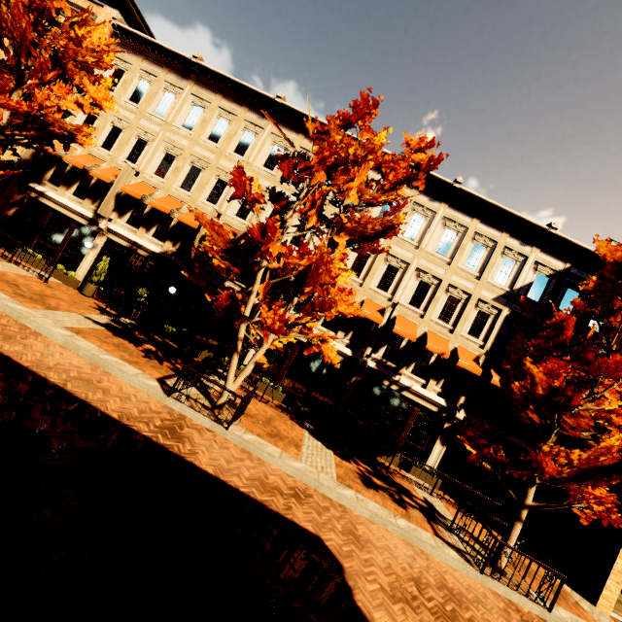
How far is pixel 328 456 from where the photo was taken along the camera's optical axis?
36.4ft

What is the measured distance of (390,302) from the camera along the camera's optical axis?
1546 cm

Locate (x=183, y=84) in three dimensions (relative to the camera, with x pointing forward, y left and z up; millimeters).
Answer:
(16812, 6909, 12268)

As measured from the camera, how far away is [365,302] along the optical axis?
15.2 m

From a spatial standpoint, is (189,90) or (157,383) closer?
(157,383)

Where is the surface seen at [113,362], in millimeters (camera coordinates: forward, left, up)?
(9359, 5952, -1565)

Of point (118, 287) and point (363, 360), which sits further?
point (118, 287)

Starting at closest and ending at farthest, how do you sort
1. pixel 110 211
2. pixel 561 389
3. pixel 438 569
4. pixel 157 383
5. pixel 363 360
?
pixel 438 569 → pixel 561 389 → pixel 157 383 → pixel 363 360 → pixel 110 211

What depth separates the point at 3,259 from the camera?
1412 cm

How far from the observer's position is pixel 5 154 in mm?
16562

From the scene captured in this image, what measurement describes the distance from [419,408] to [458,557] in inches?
272

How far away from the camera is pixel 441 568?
7.93 meters

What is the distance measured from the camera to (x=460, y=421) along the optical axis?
14.6 metres

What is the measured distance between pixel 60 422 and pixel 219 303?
4551 mm

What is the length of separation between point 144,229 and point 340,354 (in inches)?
472

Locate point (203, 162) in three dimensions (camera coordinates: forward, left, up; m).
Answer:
(16.61, 5.74, 7.92)

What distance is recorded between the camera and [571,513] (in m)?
12.5

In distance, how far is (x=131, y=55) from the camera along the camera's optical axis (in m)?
17.1

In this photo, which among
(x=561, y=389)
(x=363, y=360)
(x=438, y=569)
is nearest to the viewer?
(x=438, y=569)

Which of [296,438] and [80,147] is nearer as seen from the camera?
[296,438]

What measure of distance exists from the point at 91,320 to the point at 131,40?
1593cm

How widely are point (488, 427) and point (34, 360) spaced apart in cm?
1371

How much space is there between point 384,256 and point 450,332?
5.03 meters
